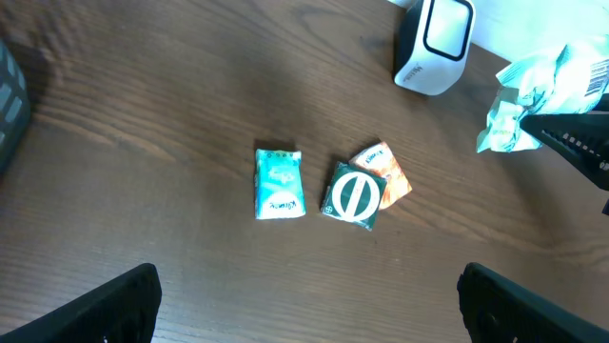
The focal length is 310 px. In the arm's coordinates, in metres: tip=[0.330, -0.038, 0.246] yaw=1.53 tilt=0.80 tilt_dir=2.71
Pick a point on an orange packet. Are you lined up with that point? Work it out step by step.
Orange packet: at (375, 160)
Going straight down, the gripper lands at: (216, 263)
Offset right in the picture: about 0.179 m
Offset up in the picture: about 0.125 m
Picture right, in the arm's axes = (cos(yaw), sin(yaw)) = (cos(1.53), sin(1.53)) = (0.041, 0.999)
Picture up, in the arm's axes = (-sin(yaw), cos(yaw)) = (-0.999, 0.041)
Move = offset right * picture right + offset up * picture up = 0.179 * (0.041, 0.999) + 0.125 * (-0.999, 0.041) = (-0.118, 0.184) m
New position = tip + move = (0.330, -0.038) + (-0.118, 0.184) = (0.212, 0.146) m
Distance to move = sqrt((-0.118)^2 + 0.184^2) = 0.219 m
Lined up (within 0.02 m)? 0.219 >= 0.02, so no
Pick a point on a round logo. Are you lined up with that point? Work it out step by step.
Round logo: at (364, 181)
Going straight down, the gripper lands at: (216, 263)
Offset right in the picture: about 0.154 m
Offset up in the picture: about 0.093 m
Picture right, in the arm's axes = (cos(yaw), sin(yaw)) = (cos(1.53), sin(1.53)) = (0.041, 0.999)
Picture up, in the arm's axes = (-sin(yaw), cos(yaw)) = (-0.999, 0.041)
Move = offset right * picture right + offset up * picture up = 0.154 * (0.041, 0.999) + 0.093 * (-0.999, 0.041) = (-0.087, 0.158) m
New position = tip + move = (0.330, -0.038) + (-0.087, 0.158) = (0.243, 0.120) m
Distance to move = sqrt((-0.087)^2 + 0.158^2) = 0.180 m
Lined up (within 0.02 m)? 0.180 >= 0.02, so no
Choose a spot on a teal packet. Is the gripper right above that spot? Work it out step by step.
Teal packet: at (280, 194)
Going straight down, the gripper lands at: (216, 263)
Offset right in the picture: about 0.056 m
Offset up in the picture: about 0.071 m
Picture right, in the arm's axes = (cos(yaw), sin(yaw)) = (cos(1.53), sin(1.53)) = (0.041, 0.999)
Picture up, in the arm's axes = (-sin(yaw), cos(yaw)) = (-0.999, 0.041)
Move = offset right * picture right + offset up * picture up = 0.056 * (0.041, 0.999) + 0.071 * (-0.999, 0.041) = (-0.069, 0.059) m
New position = tip + move = (0.330, -0.038) + (-0.069, 0.059) = (0.261, 0.021) m
Distance to move = sqrt((-0.069)^2 + 0.059^2) = 0.091 m
Lined up (within 0.02 m)? 0.091 >= 0.02, so no
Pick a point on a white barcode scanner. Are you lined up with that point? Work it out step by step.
White barcode scanner: at (434, 34)
Going straight down, the gripper lands at: (216, 263)
Offset right in the picture: about 0.250 m
Offset up in the picture: about 0.299 m
Picture right, in the arm's axes = (cos(yaw), sin(yaw)) = (cos(1.53), sin(1.53)) = (0.041, 0.999)
Picture up, in the arm's axes = (-sin(yaw), cos(yaw)) = (-0.999, 0.041)
Move = offset right * picture right + offset up * picture up = 0.250 * (0.041, 0.999) + 0.299 * (-0.999, 0.041) = (-0.288, 0.262) m
New position = tip + move = (0.330, -0.038) + (-0.288, 0.262) = (0.042, 0.224) m
Distance to move = sqrt((-0.288)^2 + 0.262^2) = 0.389 m
Lined up (within 0.02 m)? 0.389 >= 0.02, so no
